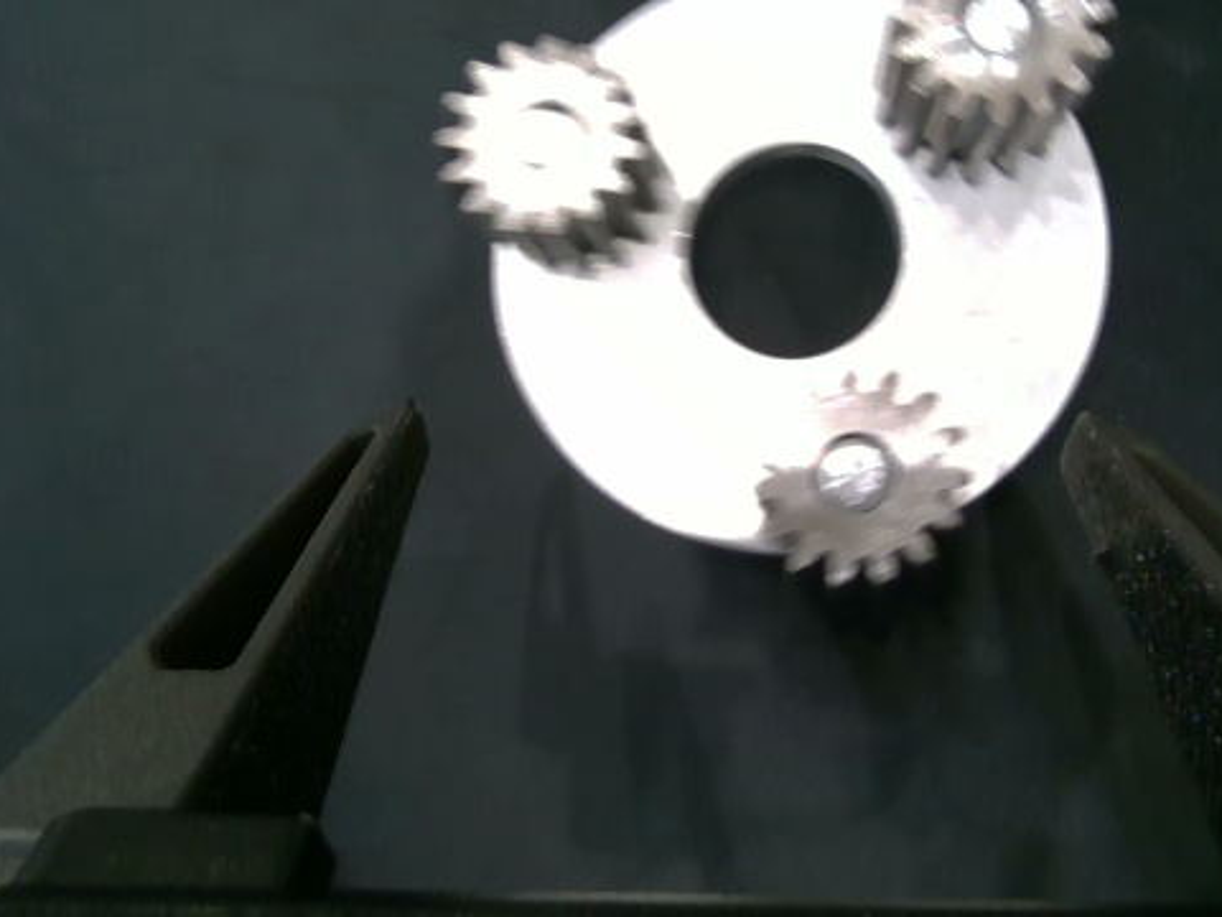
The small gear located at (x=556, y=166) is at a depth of 17.1 cm.
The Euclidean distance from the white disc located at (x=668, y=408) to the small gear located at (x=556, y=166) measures 5.7 cm.
